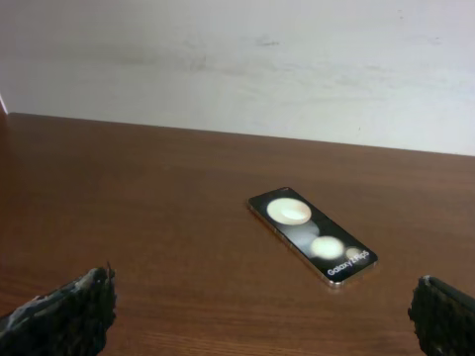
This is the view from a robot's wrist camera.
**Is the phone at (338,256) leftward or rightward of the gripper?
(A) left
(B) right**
(B)

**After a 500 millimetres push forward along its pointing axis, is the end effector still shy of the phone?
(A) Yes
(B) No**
(B)

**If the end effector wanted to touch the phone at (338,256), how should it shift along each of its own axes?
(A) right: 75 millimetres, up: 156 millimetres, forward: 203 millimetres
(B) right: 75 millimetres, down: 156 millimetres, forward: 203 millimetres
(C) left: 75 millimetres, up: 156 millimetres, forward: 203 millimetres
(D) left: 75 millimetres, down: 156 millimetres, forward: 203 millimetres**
(B)

